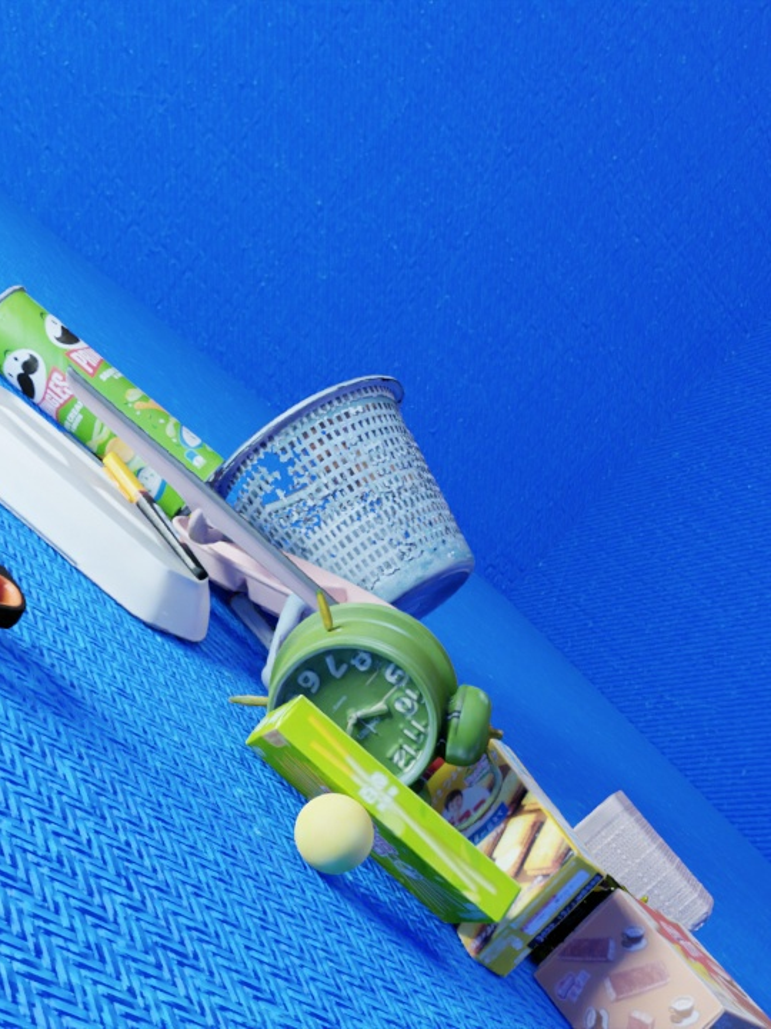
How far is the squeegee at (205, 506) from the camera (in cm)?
95.0
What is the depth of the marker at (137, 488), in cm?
114.4
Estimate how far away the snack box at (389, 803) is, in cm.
72.4
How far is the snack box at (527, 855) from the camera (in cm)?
79.6
